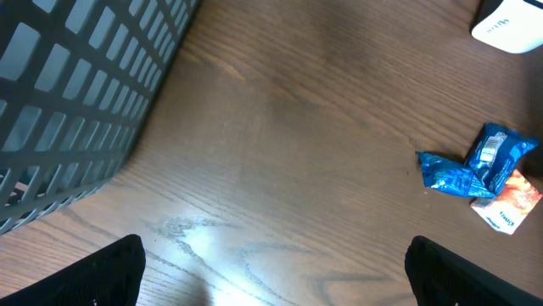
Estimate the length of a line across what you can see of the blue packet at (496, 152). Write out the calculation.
Actual size ≈ 8.0 cm
Endpoints: (477, 177), (513, 132)
Apparent size = √((513 − 477)² + (177 − 132)²) = 58 px
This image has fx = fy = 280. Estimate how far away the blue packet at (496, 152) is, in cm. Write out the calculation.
Distance from the camera = focal length × actual size ÷ apparent size = 280 × 8.0 ÷ 58 = 38.6 cm
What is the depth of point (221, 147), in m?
0.362
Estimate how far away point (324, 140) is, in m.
0.375
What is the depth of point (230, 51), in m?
0.364
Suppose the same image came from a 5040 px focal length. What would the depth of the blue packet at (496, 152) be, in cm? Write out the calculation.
Distance from the camera = focal length × actual size ÷ apparent size = 5040 × 8.0 ÷ 58 = 695.2 cm
